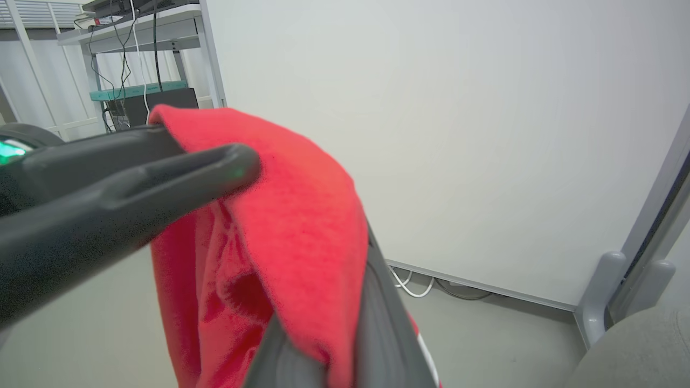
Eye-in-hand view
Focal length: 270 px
Q1. Estimate how far from the lens the spot at pixel <108, 48> is.
A1. Roughly 108.8 cm.

Q2. Estimate how far from the lens the spot at pixel <485, 105> is.
A2. Roughly 48.4 cm.

Q3. Estimate how far from the lens the spot at pixel <71, 169> is.
A3. Roughly 7.4 cm.

Q4. Estimate how far from the lens the spot at pixel <255, 68> is.
A4. Roughly 66.3 cm.

Q5. Estimate how far from the lens the spot at pixel <354, 37> is.
A5. Roughly 53.1 cm.

